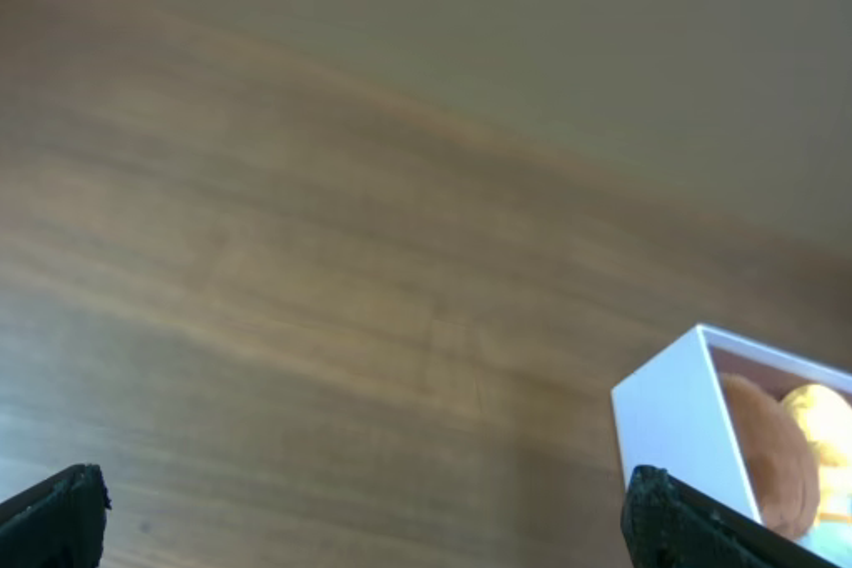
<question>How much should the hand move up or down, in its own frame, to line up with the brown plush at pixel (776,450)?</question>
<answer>Move 5.5 in down.</answer>
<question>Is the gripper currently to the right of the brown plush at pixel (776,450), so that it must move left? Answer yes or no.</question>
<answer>no</answer>
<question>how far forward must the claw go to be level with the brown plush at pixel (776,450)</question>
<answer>The brown plush at pixel (776,450): 6.6 in.</answer>
